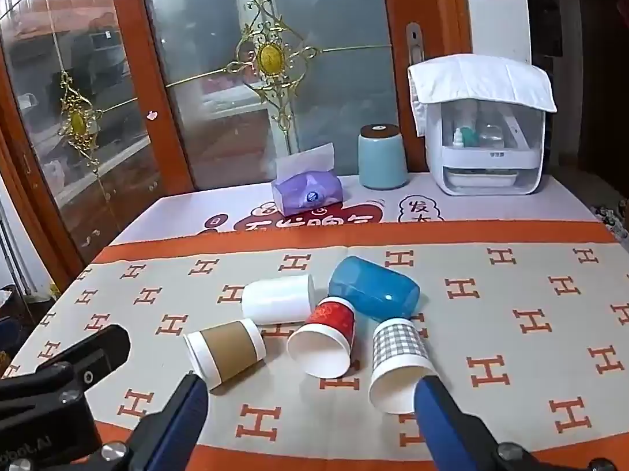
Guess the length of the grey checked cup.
4.0 inches

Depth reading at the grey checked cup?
12.5 inches

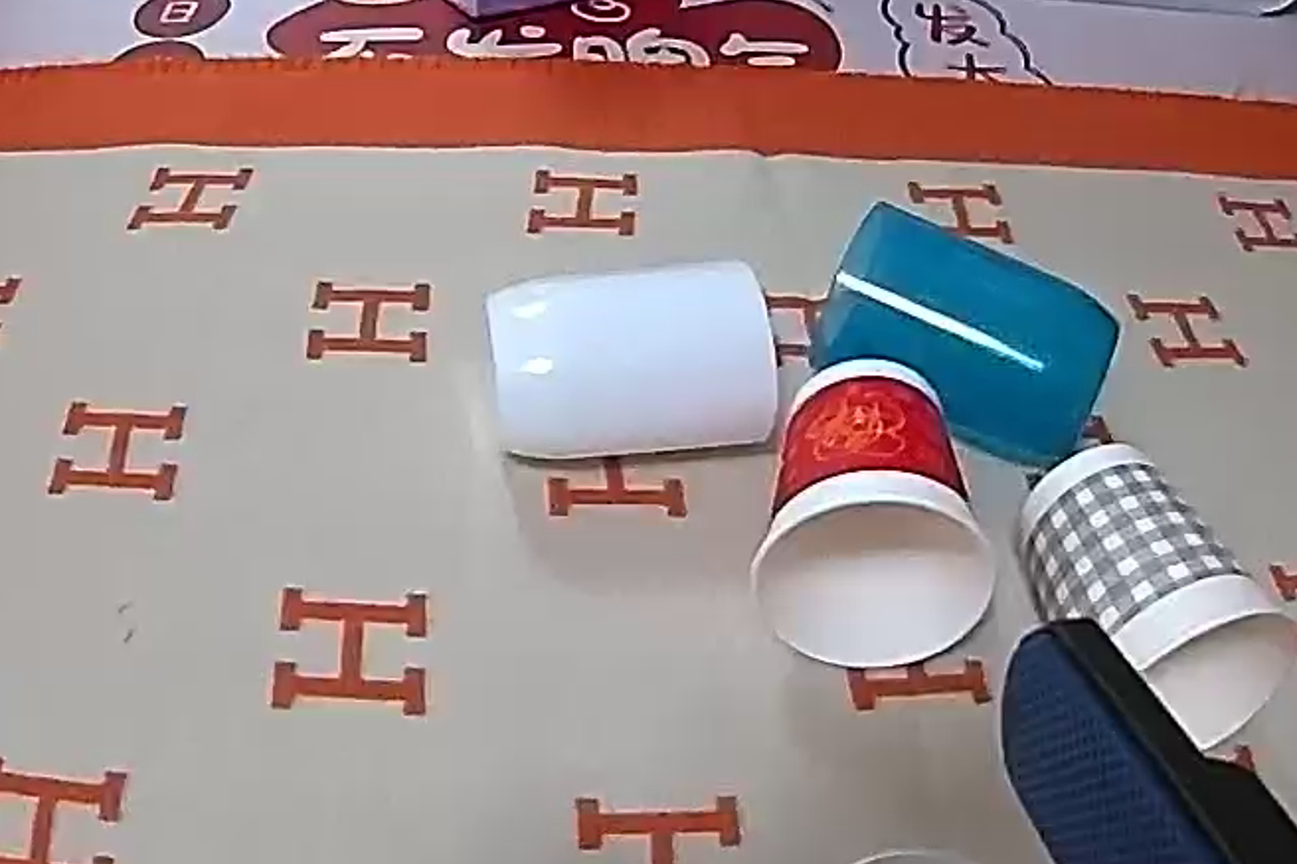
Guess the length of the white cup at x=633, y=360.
3.7 inches

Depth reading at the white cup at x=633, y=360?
15.2 inches

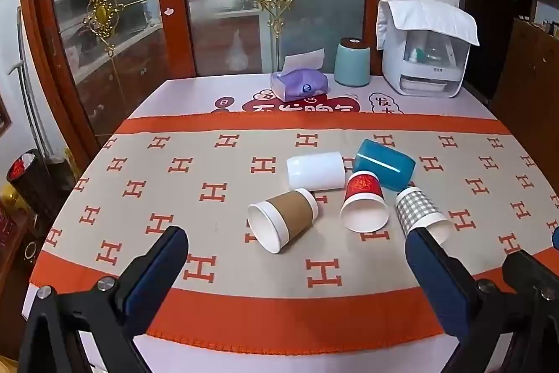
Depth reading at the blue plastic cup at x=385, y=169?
16.4 inches

